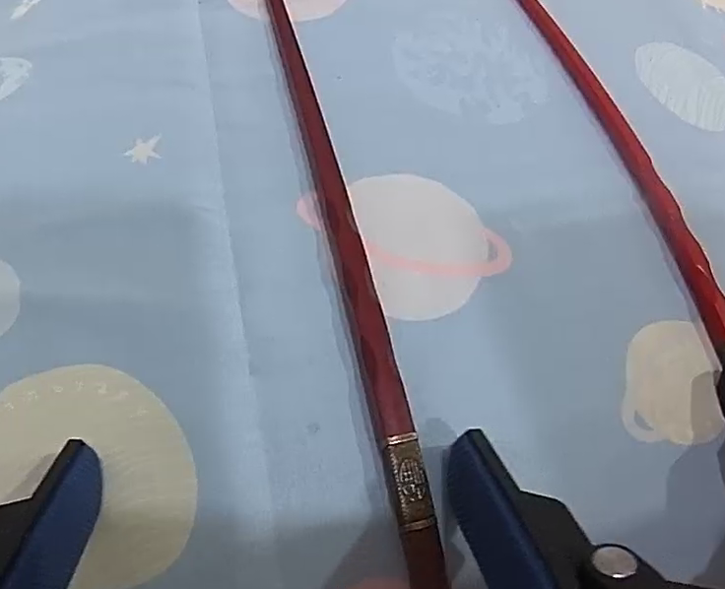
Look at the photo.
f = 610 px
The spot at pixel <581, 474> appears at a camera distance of 12.7 centimeters.
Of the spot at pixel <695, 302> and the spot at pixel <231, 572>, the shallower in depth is the spot at pixel <231, 572>.
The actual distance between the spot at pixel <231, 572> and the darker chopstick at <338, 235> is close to 8.1 centimeters.
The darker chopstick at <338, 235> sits 14.6 centimeters from the camera.
